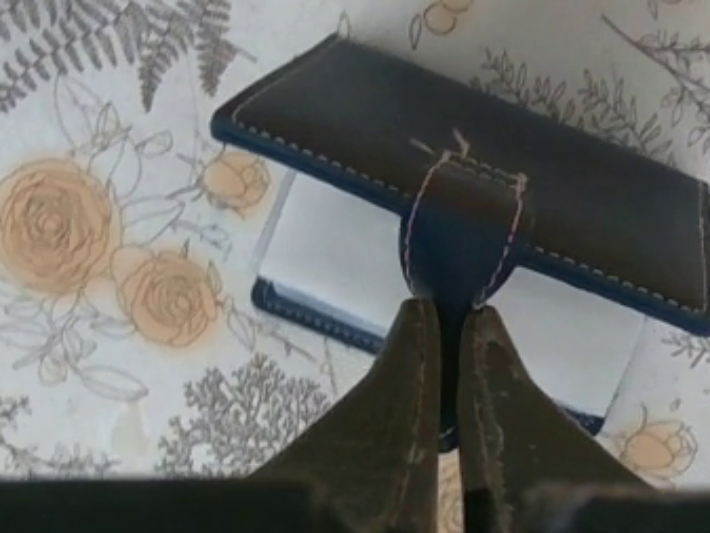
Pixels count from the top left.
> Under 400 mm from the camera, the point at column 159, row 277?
yes
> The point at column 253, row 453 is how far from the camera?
The point at column 253, row 453 is at a depth of 271 mm.
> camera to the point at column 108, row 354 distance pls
The camera sees the point at column 108, row 354 at a depth of 277 mm.
